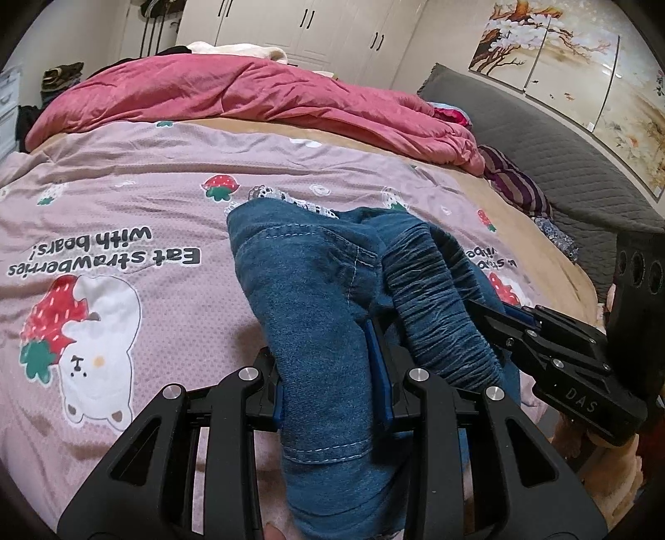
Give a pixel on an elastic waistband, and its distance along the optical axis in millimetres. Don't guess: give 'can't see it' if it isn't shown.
441,291, 126mm
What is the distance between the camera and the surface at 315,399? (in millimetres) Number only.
76
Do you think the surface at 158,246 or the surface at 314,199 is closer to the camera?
surface at 158,246
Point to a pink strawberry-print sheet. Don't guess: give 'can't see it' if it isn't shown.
125,200
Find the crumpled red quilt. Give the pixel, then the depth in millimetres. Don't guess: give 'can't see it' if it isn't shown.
249,96, 585mm
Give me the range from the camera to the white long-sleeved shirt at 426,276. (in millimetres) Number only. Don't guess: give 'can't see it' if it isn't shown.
can't see it
